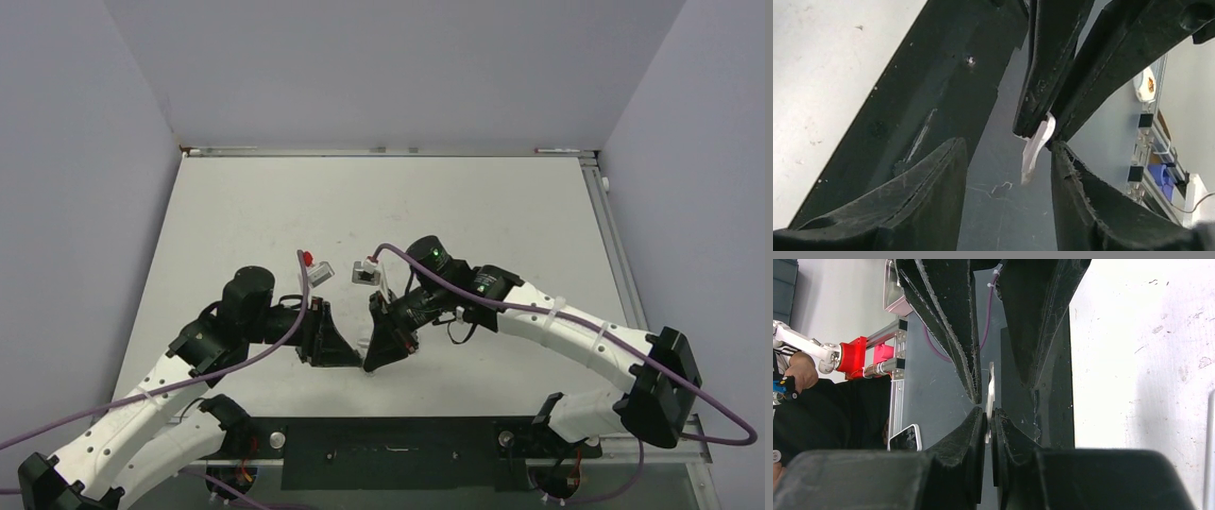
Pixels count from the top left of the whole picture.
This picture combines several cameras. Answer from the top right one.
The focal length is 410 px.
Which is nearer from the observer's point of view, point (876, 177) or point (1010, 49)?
point (876, 177)

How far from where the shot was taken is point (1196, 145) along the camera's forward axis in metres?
2.302

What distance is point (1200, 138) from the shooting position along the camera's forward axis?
230.5 centimetres

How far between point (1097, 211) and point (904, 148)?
31.1cm

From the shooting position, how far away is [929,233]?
0.317 ft

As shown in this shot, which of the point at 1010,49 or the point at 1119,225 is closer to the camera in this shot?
the point at 1119,225

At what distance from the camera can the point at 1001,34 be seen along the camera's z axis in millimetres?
480

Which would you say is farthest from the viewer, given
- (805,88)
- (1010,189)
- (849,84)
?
(1010,189)

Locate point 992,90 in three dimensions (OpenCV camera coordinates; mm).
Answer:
(-1, -39, 465)

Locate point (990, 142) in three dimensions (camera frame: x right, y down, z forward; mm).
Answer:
(-3, 19, 460)

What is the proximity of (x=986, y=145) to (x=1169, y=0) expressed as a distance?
0.365 m

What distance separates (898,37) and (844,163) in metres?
0.121

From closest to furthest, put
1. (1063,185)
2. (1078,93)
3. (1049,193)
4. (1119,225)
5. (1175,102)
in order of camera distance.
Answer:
(1119,225), (1063,185), (1078,93), (1049,193), (1175,102)

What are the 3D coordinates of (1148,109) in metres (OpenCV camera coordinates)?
(0.315, -0.031, 0.809)

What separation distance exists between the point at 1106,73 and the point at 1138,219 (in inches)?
2.35

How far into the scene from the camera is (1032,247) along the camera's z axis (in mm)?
516

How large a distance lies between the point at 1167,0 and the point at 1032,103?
5.7 cm

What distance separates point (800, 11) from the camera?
309mm

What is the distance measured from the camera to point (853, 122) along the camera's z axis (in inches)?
13.39

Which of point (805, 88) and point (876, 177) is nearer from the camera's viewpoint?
point (805, 88)

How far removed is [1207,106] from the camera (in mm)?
2376

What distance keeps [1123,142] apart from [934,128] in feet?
1.464

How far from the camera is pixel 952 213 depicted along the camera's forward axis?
0.405ft
